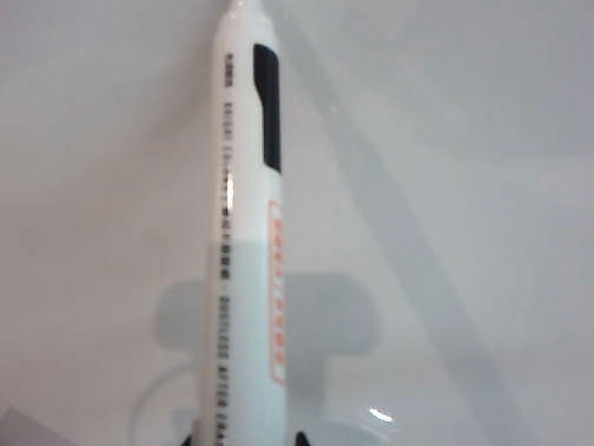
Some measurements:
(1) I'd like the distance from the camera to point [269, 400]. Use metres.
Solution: 0.094 m
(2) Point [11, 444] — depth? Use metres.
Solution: 0.376 m
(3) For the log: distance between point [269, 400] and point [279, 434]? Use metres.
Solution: 0.006 m
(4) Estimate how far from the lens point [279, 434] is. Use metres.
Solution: 0.093 m
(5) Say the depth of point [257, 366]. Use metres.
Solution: 0.095 m
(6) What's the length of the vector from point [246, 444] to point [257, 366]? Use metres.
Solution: 0.013 m
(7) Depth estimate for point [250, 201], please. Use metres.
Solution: 0.105 m
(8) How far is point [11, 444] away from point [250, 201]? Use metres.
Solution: 0.369 m
